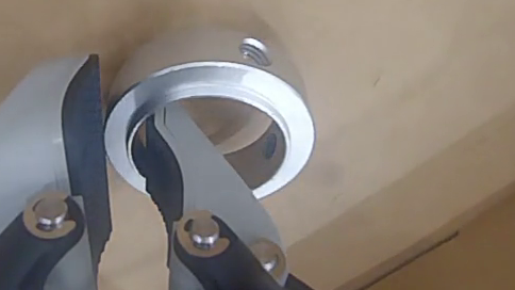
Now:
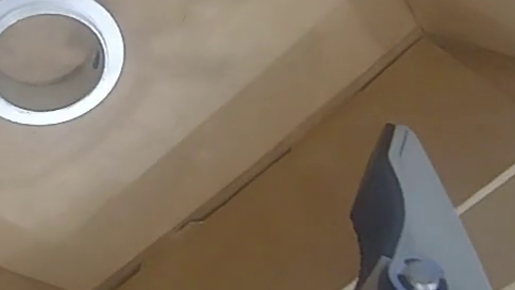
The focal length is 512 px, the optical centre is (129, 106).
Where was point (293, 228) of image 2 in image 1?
out of view
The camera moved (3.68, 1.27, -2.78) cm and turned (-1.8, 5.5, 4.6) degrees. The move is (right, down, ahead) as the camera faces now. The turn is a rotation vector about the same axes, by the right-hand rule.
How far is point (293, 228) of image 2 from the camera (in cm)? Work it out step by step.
Match in image 1: out of view, so can't triangulate
Depth by eye ~ 20.9 cm
